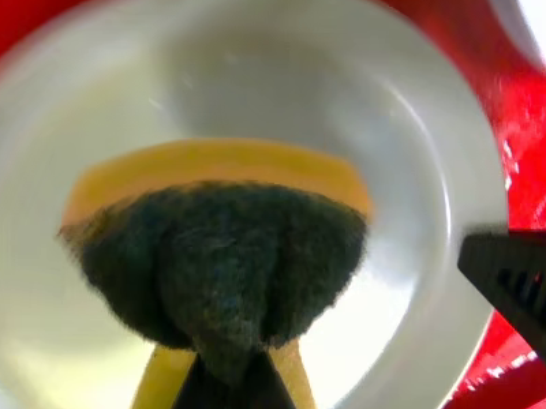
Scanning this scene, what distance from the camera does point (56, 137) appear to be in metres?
0.12

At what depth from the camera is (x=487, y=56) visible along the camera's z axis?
0.519 ft

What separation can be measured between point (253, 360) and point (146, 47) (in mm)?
86

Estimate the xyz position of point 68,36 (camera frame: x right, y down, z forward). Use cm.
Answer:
(-5.3, -4.4, 11.1)

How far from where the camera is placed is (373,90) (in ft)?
0.48

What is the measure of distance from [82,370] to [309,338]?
80 millimetres

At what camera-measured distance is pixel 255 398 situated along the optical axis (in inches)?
2.76

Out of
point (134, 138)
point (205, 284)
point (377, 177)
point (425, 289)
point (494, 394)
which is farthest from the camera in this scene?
point (494, 394)

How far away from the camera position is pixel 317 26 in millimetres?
132

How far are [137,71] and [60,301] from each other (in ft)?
0.24

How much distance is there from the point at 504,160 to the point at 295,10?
10.1 centimetres

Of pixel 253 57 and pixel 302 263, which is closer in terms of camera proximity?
pixel 302 263

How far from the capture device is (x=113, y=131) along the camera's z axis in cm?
12.2

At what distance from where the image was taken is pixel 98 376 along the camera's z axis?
0.14m

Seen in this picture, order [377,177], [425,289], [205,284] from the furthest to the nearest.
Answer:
1. [425,289]
2. [377,177]
3. [205,284]

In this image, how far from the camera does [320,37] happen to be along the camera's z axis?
0.13 m

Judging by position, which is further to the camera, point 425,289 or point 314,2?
point 425,289

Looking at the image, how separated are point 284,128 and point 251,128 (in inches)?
0.42

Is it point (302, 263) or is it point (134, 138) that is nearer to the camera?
point (302, 263)

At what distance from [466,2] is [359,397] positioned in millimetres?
151

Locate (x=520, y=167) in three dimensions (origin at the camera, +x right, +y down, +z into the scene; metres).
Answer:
(0.095, -0.014, 0.178)

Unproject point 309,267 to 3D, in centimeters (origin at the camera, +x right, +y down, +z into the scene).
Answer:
(0.7, 1.3, 9.3)

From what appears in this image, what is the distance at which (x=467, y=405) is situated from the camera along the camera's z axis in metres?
0.21
